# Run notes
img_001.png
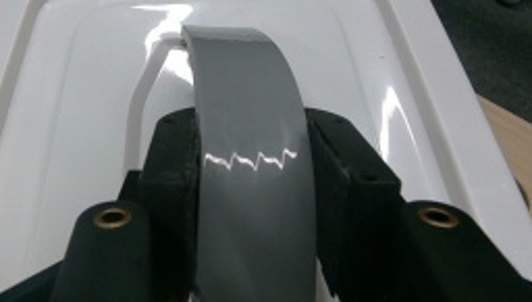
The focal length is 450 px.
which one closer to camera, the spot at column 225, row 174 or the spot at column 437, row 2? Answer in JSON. {"answer": "spot at column 225, row 174"}
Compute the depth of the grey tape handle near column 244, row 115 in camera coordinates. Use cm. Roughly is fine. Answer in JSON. {"answer_cm": 10}
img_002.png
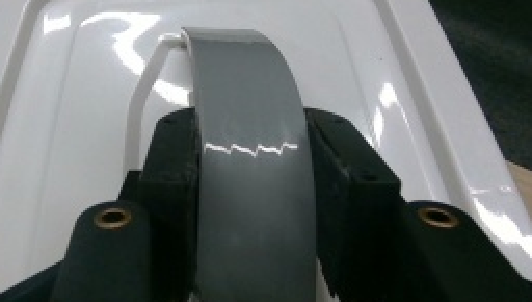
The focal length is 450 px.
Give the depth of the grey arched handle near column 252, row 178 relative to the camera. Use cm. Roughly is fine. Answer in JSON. {"answer_cm": 9}
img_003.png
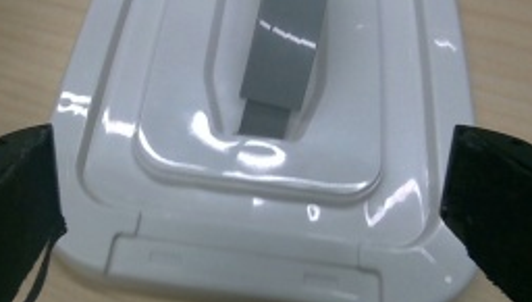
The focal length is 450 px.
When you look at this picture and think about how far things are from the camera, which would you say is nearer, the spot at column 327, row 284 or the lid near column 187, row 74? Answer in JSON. {"answer": "spot at column 327, row 284"}
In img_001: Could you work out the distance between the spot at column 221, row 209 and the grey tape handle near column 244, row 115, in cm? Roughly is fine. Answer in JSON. {"answer_cm": 2}
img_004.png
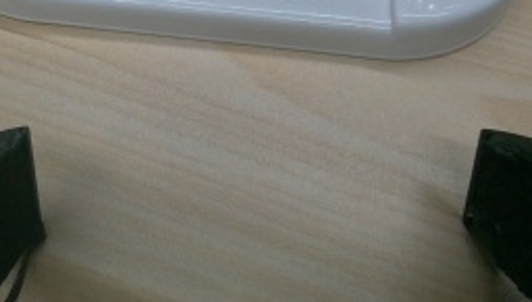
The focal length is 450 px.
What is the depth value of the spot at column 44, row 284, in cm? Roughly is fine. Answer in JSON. {"answer_cm": 9}
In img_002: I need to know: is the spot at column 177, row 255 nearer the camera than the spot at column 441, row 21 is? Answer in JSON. {"answer": true}
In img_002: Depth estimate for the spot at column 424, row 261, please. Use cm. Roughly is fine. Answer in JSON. {"answer_cm": 7}
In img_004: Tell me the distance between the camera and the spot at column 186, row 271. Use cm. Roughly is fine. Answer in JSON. {"answer_cm": 9}
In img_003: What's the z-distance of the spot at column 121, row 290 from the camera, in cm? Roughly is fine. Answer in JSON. {"answer_cm": 16}
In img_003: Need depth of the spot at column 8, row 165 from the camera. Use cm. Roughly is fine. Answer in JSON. {"answer_cm": 7}
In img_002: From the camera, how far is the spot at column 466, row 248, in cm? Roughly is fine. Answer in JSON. {"answer_cm": 7}
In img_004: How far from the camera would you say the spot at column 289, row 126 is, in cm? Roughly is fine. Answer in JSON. {"answer_cm": 11}
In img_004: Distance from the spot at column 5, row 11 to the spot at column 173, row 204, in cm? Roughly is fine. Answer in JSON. {"answer_cm": 7}
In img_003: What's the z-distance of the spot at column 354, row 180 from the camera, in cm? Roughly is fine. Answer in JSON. {"answer_cm": 18}
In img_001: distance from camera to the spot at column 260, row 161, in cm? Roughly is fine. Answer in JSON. {"answer_cm": 9}
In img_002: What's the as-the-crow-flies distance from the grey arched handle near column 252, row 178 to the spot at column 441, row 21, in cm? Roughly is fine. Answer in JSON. {"answer_cm": 174}
